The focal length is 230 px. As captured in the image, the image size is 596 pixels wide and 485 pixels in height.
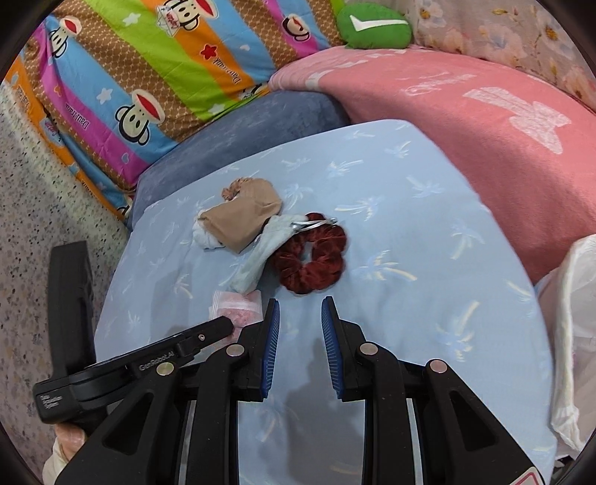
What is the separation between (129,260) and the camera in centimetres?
39.7

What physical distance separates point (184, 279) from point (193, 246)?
5.7 cm

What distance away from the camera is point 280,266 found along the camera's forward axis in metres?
0.216

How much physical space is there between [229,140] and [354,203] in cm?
49.6

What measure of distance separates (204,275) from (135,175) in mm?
788

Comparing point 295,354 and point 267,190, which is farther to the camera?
point 267,190

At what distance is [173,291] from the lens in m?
0.282

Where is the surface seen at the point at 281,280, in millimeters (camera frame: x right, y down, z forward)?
(-17, 27, 215)

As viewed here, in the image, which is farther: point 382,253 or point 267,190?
point 267,190

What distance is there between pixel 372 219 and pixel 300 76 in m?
0.711

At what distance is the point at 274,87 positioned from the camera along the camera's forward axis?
794mm

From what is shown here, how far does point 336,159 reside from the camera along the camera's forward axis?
0.327 metres

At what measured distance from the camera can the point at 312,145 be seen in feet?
1.234

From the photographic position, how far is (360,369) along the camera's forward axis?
7.3 cm

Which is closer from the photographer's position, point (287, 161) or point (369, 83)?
point (287, 161)

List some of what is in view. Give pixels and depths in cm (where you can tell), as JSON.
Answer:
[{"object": "pink blanket", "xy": [484, 112]}, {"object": "white trash bag", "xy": [570, 336]}, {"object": "scrunchie", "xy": [312, 261], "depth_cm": 21.3}, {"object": "green pillow", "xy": [373, 25]}, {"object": "striped monkey-print quilt", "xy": [149, 56]}, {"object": "grey-blue cushion", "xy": [242, 131], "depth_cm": 59.9}]

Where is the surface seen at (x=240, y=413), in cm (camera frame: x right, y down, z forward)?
(-5.2, 14.4, 16.4)

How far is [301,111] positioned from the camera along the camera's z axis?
1.905 feet
